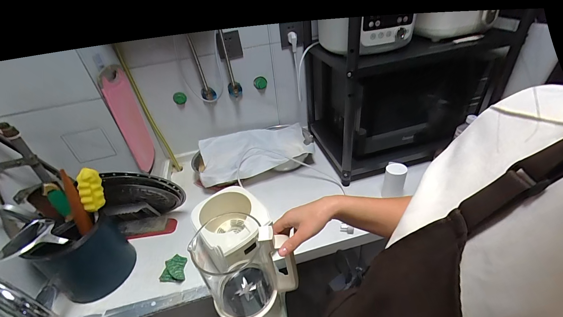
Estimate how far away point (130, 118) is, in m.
0.831
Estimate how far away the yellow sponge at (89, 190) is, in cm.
62.3
